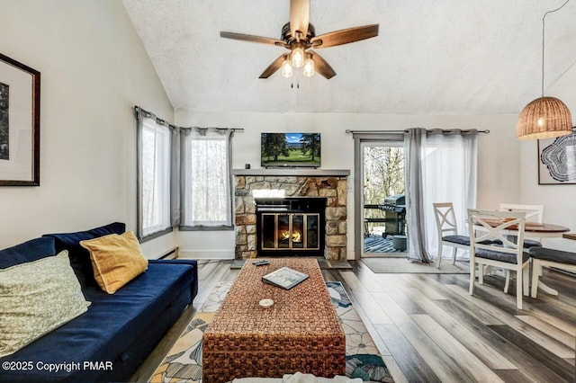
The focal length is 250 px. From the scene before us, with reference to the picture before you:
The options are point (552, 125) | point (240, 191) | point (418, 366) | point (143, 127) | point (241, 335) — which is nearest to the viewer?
point (241, 335)

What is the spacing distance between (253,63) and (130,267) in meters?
2.99

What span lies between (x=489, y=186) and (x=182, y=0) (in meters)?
5.38

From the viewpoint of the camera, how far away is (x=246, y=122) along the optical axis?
4234 millimetres

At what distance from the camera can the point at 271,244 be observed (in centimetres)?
411

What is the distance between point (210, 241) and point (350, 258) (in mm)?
2447

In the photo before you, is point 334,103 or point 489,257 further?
point 334,103

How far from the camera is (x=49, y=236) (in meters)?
1.77

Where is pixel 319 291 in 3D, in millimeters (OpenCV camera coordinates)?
(237, 767, 1877)

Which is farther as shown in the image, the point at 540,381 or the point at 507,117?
the point at 507,117

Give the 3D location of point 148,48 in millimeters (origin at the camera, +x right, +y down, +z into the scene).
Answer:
(-1858, -1894, 3262)

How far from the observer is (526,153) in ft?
13.8

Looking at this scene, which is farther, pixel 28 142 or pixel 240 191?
pixel 240 191

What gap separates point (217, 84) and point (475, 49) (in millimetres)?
3675

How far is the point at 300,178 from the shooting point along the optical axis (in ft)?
13.2

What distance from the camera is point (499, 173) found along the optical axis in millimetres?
4309

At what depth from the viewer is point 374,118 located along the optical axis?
4.30 m

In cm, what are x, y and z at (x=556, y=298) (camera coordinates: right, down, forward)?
(297, 118, 271)

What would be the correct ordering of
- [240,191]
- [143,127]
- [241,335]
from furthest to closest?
[240,191]
[143,127]
[241,335]

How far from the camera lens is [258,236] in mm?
4113

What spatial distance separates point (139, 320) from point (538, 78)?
19.2 feet

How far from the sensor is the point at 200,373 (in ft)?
5.43

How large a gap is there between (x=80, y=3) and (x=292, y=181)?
10.1 feet
